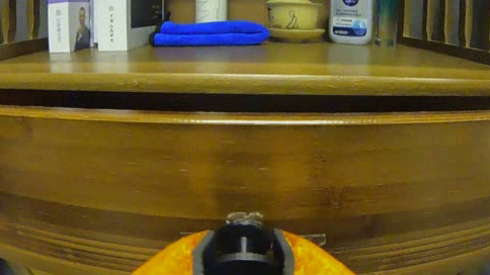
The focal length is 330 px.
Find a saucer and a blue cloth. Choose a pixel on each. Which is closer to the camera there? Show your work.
Saucer: pixel (288, 34), depth ≈ 42.7 cm
Blue cloth: pixel (220, 31), depth ≈ 38.3 cm
Compare the depths: 38.3 < 42.7
Closer: blue cloth
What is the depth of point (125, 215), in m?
0.166
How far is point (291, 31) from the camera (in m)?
0.421
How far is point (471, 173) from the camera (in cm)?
16.2
